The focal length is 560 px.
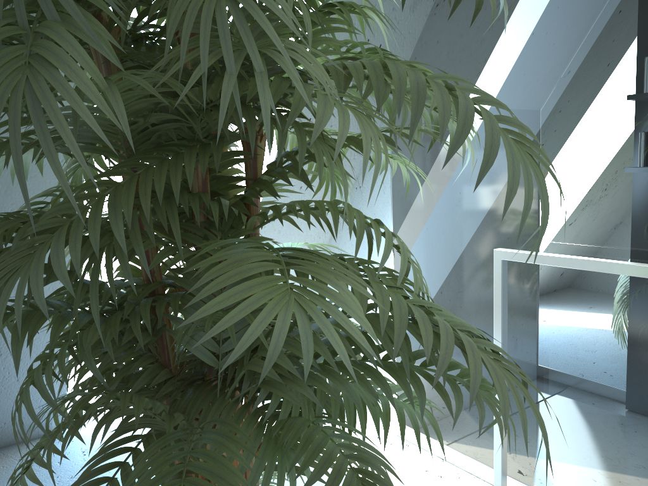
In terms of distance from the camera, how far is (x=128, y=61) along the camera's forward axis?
32.9 inches

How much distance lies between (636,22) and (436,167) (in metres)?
0.77

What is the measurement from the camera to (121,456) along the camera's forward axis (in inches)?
89.6

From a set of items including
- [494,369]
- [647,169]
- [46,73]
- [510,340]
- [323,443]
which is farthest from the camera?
[510,340]

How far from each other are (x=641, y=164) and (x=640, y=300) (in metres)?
0.36

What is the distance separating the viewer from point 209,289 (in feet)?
1.56

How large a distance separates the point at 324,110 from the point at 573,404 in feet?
4.97

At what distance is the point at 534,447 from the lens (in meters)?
1.81

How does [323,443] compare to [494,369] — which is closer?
[494,369]

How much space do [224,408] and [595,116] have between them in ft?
4.27

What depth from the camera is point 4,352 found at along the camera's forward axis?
80.3 inches

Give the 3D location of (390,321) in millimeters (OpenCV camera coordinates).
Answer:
(80, 96, 681)

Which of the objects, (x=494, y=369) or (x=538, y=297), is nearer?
(x=494, y=369)

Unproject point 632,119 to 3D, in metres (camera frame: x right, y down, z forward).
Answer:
(0.80, -0.32, 1.46)

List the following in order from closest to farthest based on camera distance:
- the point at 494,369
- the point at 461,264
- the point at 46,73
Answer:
the point at 46,73, the point at 494,369, the point at 461,264

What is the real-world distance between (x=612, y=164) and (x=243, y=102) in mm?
1178

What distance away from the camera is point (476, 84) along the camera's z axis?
1.84 meters

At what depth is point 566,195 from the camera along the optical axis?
1627 mm

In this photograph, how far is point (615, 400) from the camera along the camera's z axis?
5.18ft

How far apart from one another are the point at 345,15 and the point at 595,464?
1481mm

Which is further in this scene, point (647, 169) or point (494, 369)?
point (647, 169)

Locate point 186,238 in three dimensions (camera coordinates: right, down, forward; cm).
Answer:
(-20, -1, 81)

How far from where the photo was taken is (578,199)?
1.60 m
